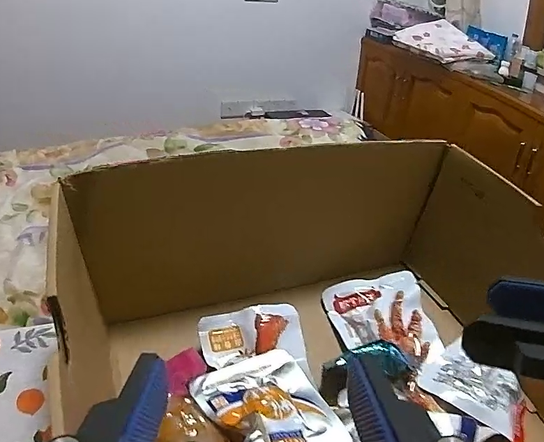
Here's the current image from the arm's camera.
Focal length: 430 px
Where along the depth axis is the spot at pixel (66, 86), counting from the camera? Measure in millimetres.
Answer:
1691 millimetres
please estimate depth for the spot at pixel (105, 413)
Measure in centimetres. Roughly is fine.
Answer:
8 centimetres
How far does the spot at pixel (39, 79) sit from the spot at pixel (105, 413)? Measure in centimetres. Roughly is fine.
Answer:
194 centimetres
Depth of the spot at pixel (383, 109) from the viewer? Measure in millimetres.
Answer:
2075 millimetres
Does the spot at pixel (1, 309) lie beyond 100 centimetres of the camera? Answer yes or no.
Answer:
no
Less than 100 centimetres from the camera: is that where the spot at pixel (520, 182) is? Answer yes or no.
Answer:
no
